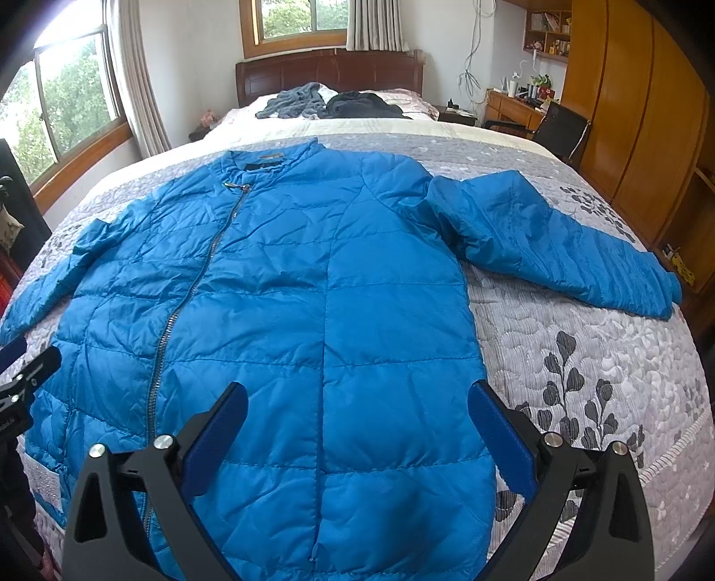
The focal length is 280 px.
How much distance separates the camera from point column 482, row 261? Somewhere near 21.3 cm.
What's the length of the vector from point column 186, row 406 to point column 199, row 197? Best guess: 30.5 cm.
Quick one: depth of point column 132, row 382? Looks like 14.9 cm.
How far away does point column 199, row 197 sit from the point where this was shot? Around 32.5 cm.
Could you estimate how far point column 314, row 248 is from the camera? Its depth is about 23.4 cm.
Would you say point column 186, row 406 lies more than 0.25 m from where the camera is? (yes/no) No.
